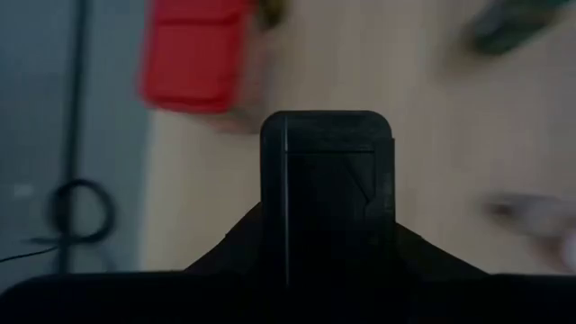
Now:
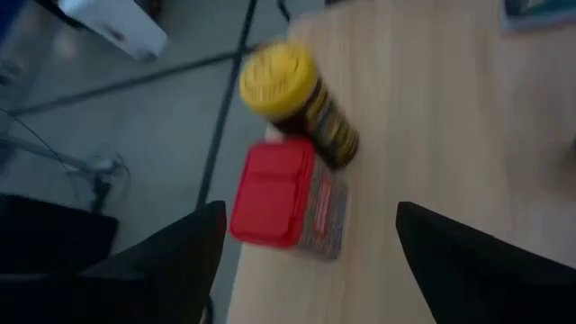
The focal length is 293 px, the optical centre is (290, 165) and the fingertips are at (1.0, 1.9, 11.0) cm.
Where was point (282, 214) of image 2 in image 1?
[213, 74]
